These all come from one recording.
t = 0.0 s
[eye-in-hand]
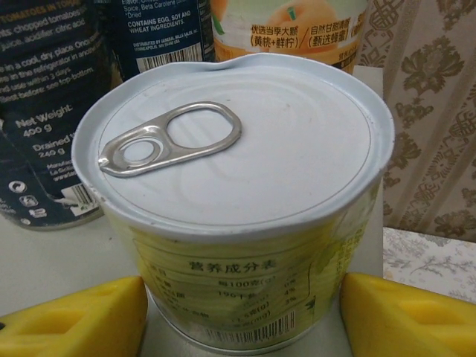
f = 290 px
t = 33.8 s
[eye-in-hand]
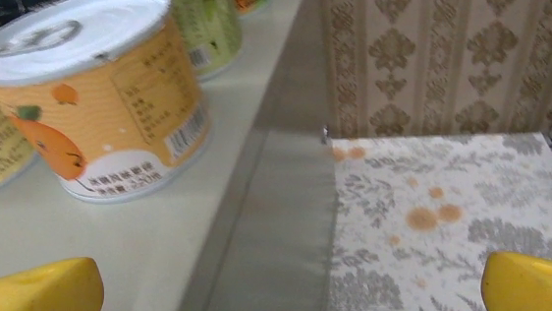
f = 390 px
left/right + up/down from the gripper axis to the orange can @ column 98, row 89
6.5 centimeters to the left, then 2.8 centimeters up
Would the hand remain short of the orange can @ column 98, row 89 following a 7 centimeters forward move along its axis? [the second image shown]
No
